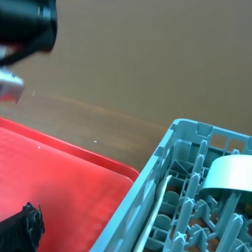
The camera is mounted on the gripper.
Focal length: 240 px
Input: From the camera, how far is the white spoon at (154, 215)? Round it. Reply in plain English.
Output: Roughly 0.30 m from the viewpoint.
